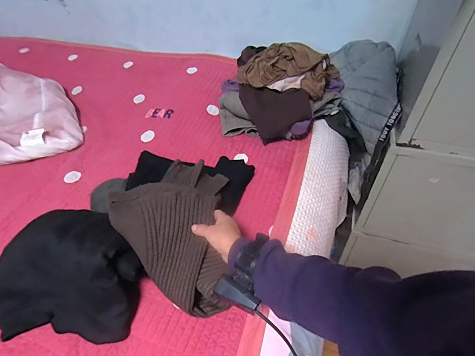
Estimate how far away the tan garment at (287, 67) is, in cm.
79.3
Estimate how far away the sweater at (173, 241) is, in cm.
54.4
